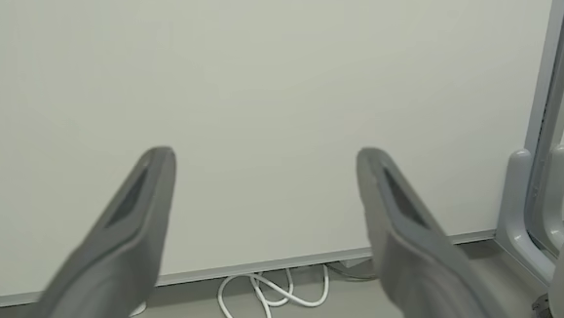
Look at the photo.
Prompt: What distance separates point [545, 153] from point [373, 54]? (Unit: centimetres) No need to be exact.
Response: roughly 39 cm

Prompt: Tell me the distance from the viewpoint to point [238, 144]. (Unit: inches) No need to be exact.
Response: 29 in or so.

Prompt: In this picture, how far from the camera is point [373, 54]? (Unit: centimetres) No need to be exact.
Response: 70 cm.

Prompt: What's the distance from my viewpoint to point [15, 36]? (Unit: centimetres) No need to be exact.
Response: It's about 61 cm away.

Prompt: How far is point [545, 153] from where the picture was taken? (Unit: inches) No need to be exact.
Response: Its depth is about 33 in.

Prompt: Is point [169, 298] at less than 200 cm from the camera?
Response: Yes.

